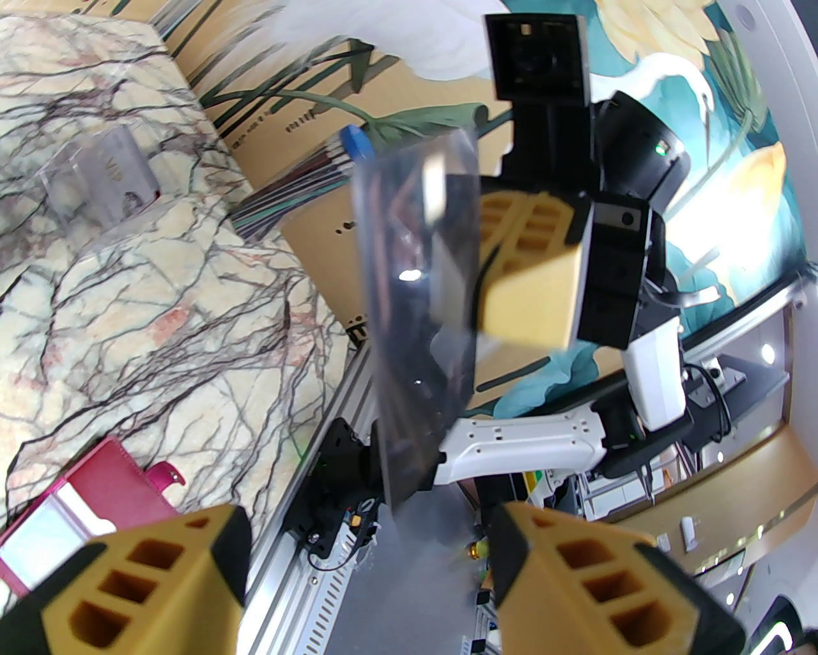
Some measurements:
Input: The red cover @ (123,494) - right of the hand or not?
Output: No
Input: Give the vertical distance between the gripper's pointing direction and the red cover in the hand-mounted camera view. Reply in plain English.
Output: The up/down offset of the red cover from the tool axis, in the gripper frame, is 15.5 cm down.
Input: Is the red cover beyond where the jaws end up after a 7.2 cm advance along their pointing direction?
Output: Yes
